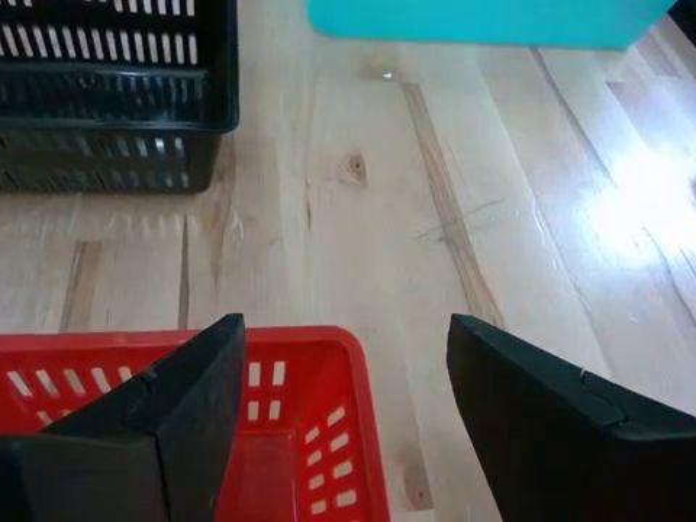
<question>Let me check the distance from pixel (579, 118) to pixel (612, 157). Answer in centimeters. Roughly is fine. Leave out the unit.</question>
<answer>3</answer>
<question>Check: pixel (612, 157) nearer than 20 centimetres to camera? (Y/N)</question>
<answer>N.</answer>
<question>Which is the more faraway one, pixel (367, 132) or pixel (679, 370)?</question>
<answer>pixel (367, 132)</answer>
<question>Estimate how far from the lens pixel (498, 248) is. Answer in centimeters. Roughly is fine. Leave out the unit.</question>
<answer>23</answer>
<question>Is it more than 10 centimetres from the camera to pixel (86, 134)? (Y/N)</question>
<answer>Y.</answer>
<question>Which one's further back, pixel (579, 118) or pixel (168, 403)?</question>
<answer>pixel (579, 118)</answer>
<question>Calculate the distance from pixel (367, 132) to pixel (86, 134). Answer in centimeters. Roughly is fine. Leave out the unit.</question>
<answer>14</answer>
